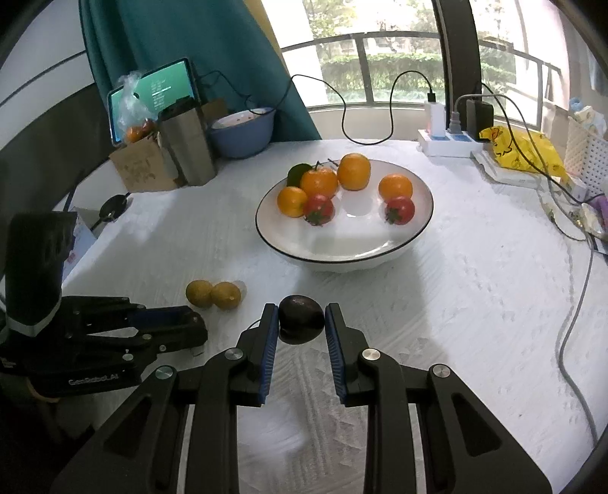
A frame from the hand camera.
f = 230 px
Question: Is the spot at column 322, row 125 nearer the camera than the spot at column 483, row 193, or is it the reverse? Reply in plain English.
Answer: Going with the spot at column 483, row 193.

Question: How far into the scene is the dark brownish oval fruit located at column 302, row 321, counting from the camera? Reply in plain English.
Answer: The depth is 11.3 cm.

